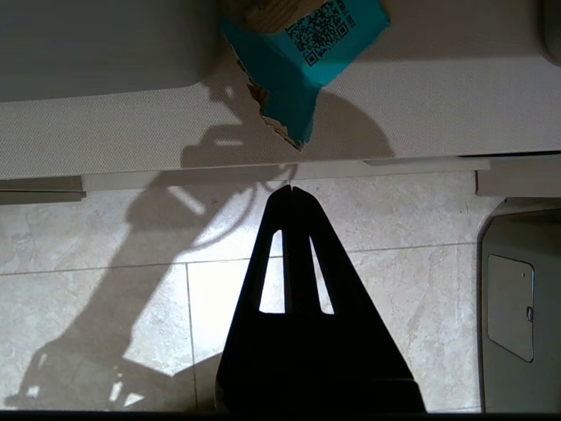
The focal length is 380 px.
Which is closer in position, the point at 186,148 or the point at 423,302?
the point at 186,148

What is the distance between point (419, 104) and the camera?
0.937 feet

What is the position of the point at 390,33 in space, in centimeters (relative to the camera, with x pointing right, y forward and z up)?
(7.8, 27.8, 12.8)

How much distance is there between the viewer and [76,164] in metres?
0.261

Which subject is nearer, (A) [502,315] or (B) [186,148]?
(B) [186,148]

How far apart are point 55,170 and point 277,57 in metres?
0.174

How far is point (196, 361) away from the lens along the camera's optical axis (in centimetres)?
72.8

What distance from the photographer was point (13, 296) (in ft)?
2.241

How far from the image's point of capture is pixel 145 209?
691 mm

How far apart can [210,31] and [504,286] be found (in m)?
0.673

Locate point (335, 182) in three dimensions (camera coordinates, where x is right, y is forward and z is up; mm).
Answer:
(103, 725, 54)

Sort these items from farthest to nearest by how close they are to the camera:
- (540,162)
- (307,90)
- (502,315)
1. (502,315)
2. (540,162)
3. (307,90)

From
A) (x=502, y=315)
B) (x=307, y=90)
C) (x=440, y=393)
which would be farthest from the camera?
(x=440, y=393)

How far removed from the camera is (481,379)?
783 mm

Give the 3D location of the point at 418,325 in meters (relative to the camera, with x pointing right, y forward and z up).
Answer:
(0.272, 0.762, -0.228)

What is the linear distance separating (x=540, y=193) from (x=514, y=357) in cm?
28.1

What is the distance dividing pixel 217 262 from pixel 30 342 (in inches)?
15.57

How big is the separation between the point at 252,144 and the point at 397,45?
12.7cm

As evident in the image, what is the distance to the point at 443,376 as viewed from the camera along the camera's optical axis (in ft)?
2.552

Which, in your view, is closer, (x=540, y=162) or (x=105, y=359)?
(x=540, y=162)

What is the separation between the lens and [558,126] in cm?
30.1

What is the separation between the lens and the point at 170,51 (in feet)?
0.657

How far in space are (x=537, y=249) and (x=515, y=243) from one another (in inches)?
2.10
